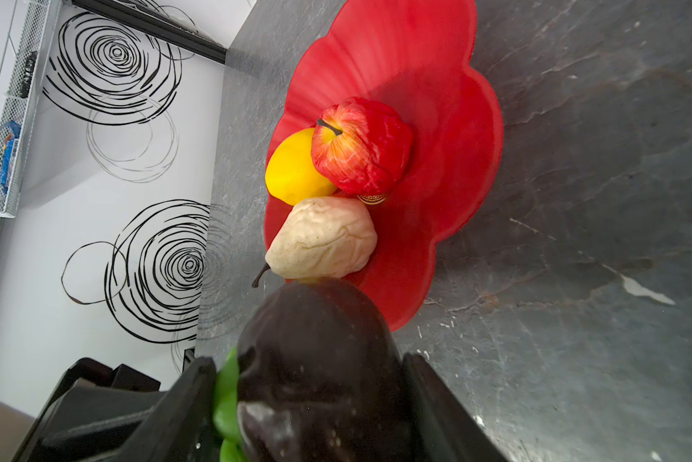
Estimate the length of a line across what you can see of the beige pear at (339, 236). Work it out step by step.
Real size: about 8.2 cm
Endpoints: (273, 239), (377, 235)
Apparent size = sqrt((377 - 273)^2 + (239 - 235)^2) = 104 px
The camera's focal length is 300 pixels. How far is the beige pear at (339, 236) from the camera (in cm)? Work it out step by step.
Depth = focal length * real size / apparent size = 300 * 8.2 / 104 = 23.7 cm
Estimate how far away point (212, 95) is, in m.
0.84
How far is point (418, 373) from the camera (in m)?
0.08
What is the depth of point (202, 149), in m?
0.80
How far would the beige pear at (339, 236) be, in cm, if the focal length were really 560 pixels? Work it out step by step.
Depth = focal length * real size / apparent size = 560 * 8.2 / 104 = 44.2 cm
